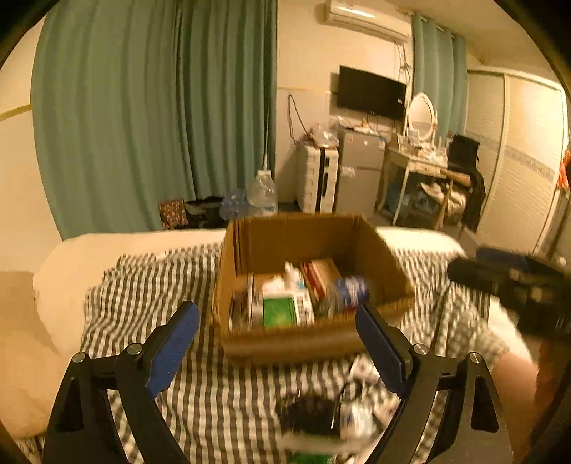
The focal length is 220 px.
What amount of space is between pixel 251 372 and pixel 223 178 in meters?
2.10

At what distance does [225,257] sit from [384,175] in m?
2.14

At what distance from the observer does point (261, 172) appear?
5.357 ft

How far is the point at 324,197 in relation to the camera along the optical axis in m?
1.80

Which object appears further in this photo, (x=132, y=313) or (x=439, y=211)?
(x=439, y=211)

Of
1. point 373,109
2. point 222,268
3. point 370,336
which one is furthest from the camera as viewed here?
point 373,109

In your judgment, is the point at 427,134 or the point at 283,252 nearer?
the point at 283,252

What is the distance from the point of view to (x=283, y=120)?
179.9 cm

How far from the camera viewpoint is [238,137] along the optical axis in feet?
6.26

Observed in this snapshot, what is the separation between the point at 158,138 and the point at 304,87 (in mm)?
1354

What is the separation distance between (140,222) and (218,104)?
129.9cm

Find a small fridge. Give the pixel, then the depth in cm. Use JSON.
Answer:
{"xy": [359, 175], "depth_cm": 170.2}

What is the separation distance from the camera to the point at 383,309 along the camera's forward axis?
24.5 cm

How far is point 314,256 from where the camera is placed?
1.543 ft

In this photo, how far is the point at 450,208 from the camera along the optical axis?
4.118 ft

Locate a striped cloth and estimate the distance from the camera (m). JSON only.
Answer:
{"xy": [150, 286], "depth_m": 0.422}

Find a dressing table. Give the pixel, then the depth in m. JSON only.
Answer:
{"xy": [418, 164], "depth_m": 1.568}

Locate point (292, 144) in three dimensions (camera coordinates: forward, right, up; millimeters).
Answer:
(1924, 148, 947)

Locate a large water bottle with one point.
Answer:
(262,196)

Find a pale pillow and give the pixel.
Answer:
(21,339)

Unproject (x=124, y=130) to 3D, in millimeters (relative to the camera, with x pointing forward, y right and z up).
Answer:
(931, -904, 671)

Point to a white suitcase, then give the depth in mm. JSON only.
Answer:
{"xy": [318, 178], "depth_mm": 1700}

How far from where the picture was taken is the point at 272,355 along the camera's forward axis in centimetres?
26.8
